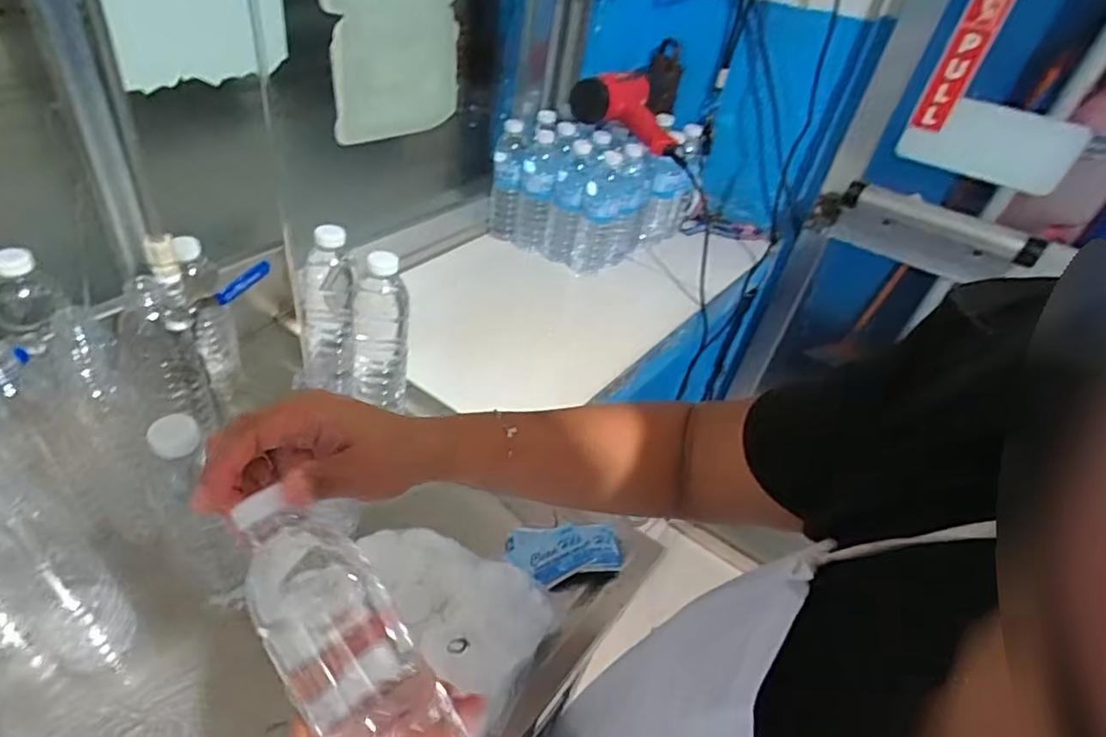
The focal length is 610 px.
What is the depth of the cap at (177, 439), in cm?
41.9
